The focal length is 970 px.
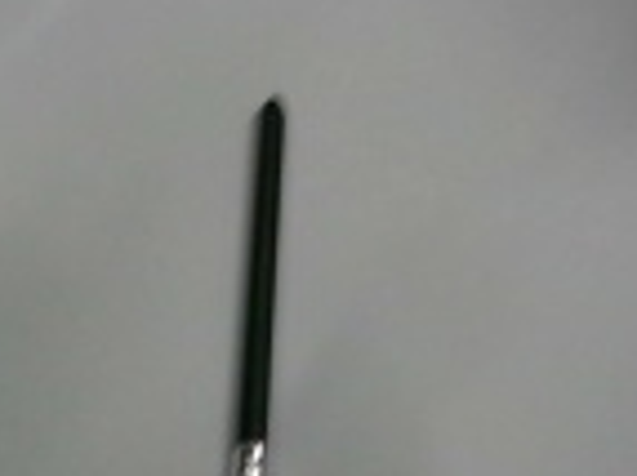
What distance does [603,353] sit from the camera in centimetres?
26.0

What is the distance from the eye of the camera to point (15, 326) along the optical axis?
22.9 cm

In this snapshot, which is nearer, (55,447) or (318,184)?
(55,447)

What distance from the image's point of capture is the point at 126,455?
0.714ft

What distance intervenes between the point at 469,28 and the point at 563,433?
0.13 m

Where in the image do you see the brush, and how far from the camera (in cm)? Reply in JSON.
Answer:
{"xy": [251, 393], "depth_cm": 23.1}

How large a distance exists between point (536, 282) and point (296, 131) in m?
0.08

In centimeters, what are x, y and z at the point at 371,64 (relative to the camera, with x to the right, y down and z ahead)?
(1.5, -5.1, 29.7)

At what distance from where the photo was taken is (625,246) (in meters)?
0.28

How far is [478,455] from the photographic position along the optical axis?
236 millimetres

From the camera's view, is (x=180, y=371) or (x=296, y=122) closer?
(x=180, y=371)

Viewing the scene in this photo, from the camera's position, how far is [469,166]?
11.18 inches

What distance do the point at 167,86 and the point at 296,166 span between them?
43 millimetres

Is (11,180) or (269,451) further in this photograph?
(11,180)

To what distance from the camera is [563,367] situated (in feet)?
0.84

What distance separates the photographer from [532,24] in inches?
12.57

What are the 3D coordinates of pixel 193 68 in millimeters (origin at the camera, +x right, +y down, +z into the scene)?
(-36, -48, 283)
